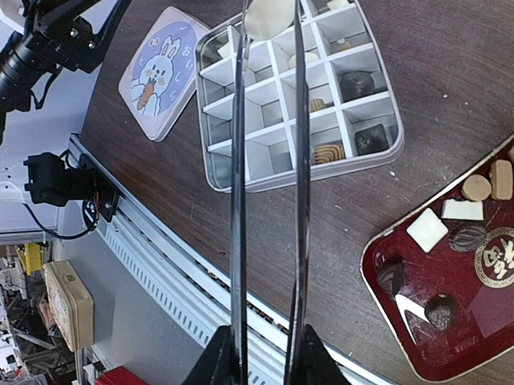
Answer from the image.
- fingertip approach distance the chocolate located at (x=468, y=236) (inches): 3
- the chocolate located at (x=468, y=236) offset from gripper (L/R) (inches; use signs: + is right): 7
